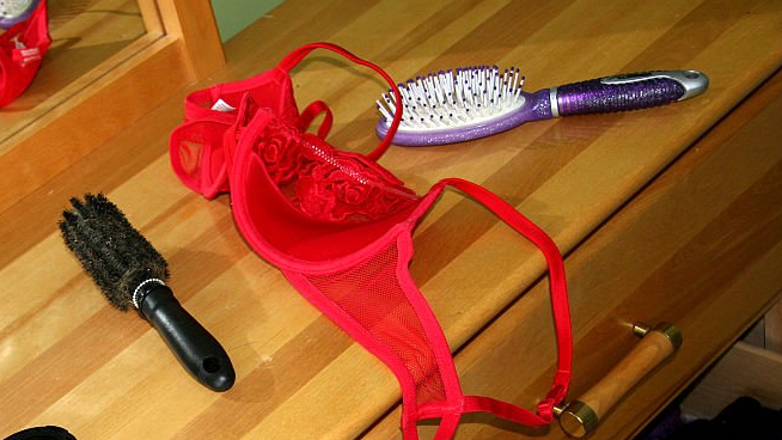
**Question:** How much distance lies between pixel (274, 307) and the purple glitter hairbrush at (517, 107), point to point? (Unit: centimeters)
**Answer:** 24.1

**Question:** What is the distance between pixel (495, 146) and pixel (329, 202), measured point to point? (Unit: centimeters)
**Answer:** 13.1

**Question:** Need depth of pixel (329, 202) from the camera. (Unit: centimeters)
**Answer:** 113.8

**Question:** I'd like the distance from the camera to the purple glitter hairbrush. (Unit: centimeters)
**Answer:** 116.1

